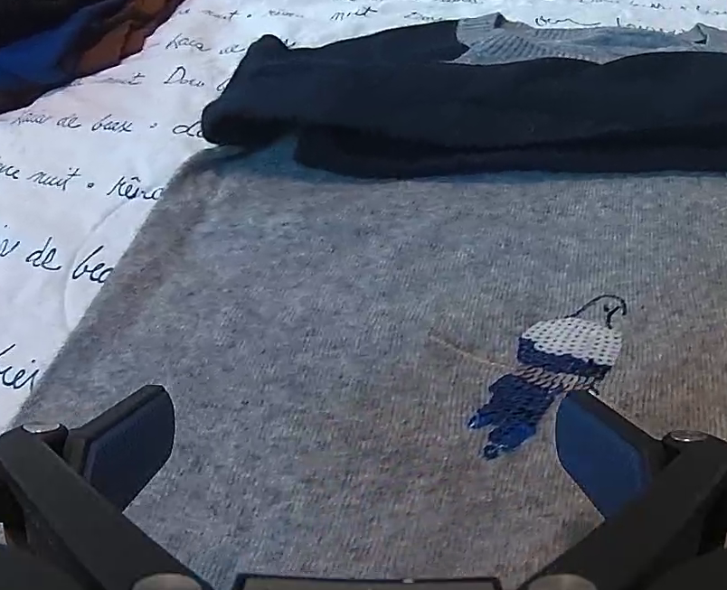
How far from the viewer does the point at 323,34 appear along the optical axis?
0.48m

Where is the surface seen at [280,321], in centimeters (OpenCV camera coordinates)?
(-3.0, 1.0, 24.5)

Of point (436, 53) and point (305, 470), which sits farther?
point (436, 53)

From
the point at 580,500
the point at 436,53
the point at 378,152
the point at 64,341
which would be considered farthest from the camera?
the point at 436,53

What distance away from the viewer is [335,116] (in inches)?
12.74

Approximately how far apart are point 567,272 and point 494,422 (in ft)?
0.26

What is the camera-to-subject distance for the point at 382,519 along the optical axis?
17.8cm

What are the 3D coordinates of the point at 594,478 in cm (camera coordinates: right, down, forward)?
(4.2, 3.4, 11.7)

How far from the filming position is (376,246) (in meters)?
0.28

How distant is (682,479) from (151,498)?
15.5 centimetres

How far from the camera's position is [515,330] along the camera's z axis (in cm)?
23.0

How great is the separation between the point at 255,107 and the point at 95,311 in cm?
14.0

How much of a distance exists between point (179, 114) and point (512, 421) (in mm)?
306

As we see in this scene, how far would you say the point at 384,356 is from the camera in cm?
22.7

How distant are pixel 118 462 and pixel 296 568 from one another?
0.08m

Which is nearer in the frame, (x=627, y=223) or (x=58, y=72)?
(x=627, y=223)

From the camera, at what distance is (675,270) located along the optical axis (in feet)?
0.79

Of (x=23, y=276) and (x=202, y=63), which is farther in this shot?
(x=202, y=63)

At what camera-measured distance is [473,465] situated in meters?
0.19

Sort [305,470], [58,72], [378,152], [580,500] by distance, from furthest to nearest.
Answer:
1. [58,72]
2. [378,152]
3. [305,470]
4. [580,500]

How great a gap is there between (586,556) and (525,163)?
10.23 inches

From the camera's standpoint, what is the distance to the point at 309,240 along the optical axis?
280 millimetres

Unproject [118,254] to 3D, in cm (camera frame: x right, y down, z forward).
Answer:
(-11.4, -1.8, 30.0)
